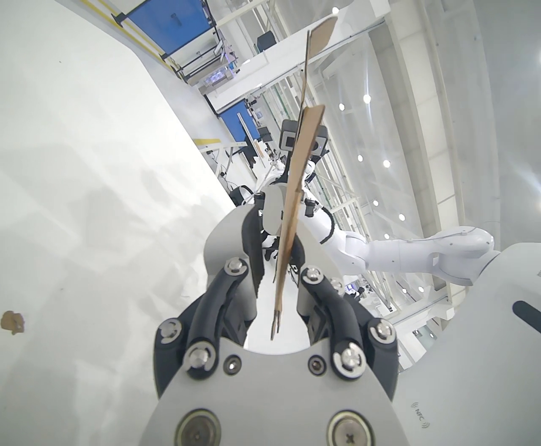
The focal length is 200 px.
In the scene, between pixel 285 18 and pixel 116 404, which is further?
pixel 285 18

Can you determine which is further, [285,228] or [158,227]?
[158,227]

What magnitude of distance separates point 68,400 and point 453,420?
1.467ft

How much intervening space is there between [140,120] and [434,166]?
16.641 ft

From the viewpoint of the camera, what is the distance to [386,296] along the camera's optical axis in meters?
5.901

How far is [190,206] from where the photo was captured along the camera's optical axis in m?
0.377

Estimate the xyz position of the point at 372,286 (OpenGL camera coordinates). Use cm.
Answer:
(282.4, -184.7, -584.8)

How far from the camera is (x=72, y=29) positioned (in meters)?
0.265

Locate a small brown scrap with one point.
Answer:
[12,322]

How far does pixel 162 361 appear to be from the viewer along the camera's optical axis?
0.206 ft

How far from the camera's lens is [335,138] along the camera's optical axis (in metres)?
5.885

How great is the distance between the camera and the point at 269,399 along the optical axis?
0.167 ft

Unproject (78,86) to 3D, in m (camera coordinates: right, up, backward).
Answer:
(-0.252, 0.173, -0.234)

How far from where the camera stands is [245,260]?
94 millimetres

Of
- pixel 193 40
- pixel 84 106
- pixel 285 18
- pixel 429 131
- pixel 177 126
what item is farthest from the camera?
pixel 285 18

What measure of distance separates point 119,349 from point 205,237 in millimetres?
235

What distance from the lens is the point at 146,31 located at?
2.460 m

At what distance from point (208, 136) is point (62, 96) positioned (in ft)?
12.756
